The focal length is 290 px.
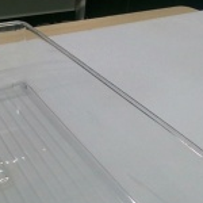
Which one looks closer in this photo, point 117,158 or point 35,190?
point 35,190

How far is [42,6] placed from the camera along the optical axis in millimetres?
1927

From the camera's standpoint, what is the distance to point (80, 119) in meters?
0.285

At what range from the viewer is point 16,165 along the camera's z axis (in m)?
0.245

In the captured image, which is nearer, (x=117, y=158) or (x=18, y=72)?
(x=117, y=158)

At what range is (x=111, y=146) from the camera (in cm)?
25.2

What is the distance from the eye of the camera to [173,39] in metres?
0.530

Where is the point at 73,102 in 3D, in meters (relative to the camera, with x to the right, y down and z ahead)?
(-0.027, 0.000, 0.284)

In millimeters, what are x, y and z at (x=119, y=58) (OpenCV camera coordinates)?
(26, -64, 441)

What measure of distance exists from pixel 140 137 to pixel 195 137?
0.123 m

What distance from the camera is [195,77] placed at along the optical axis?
42.0 cm

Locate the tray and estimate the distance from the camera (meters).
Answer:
(46, 144), 0.271 meters

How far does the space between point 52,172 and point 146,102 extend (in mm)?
156

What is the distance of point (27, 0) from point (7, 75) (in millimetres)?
1651

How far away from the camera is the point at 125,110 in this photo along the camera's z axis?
214mm

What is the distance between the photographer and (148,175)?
220 millimetres

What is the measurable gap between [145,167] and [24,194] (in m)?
0.092
